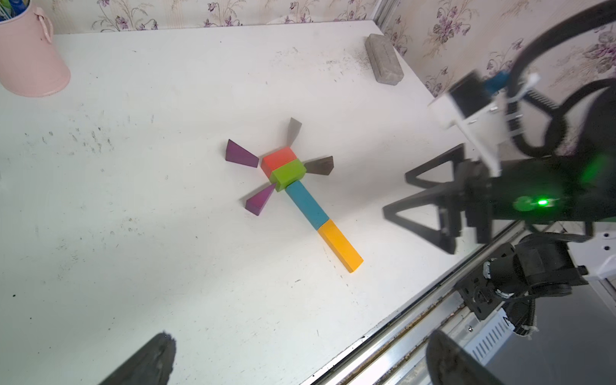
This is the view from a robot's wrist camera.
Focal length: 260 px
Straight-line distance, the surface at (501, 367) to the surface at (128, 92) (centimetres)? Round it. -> ~81 cm
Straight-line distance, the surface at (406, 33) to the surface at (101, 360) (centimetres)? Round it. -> ~107 cm
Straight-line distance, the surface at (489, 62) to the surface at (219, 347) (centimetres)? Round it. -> ~89 cm
